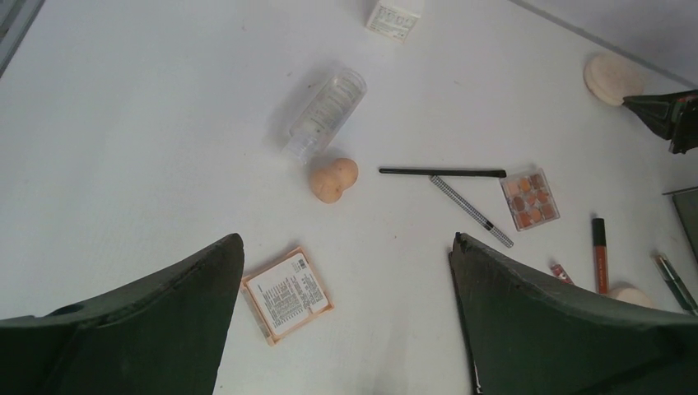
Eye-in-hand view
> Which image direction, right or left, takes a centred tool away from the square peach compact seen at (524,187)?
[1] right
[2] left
[2]
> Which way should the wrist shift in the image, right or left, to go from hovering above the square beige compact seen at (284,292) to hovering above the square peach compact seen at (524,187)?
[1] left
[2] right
[2]
